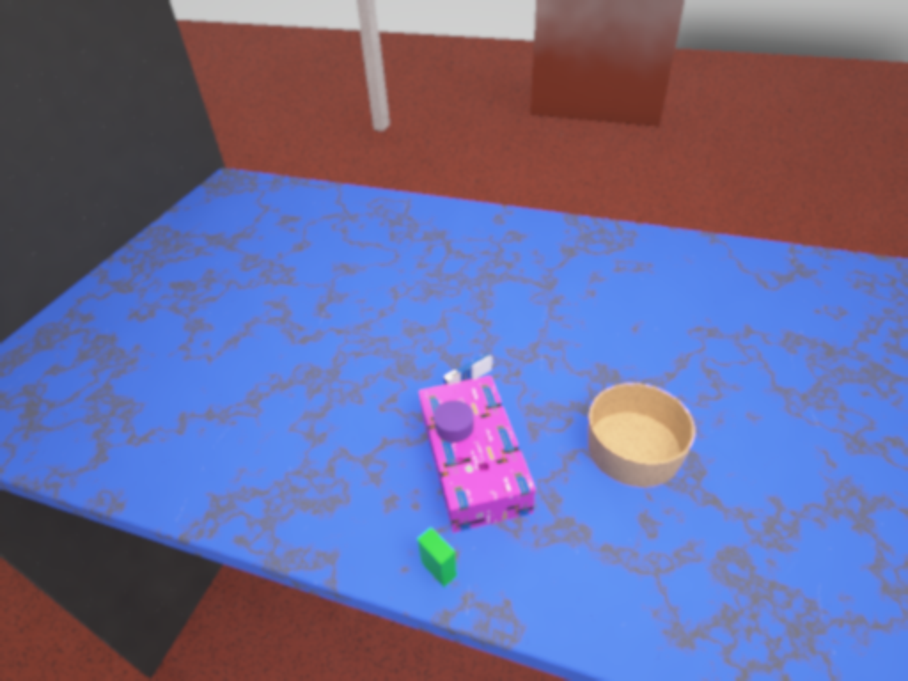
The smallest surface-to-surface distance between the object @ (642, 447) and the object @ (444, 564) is 8.0 in.
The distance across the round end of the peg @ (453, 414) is 1.8 in.
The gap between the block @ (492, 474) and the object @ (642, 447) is 3.4 in.
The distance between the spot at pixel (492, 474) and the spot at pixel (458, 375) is 6.8 in.
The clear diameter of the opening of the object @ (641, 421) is 4.4 in.
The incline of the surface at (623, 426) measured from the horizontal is 0 degrees.
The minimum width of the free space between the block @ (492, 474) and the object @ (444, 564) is 1.1 in.
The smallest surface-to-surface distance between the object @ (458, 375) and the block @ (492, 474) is 1.0 in.
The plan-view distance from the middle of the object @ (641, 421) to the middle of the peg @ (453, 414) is 8.4 in.
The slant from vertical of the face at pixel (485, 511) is 1 degree.
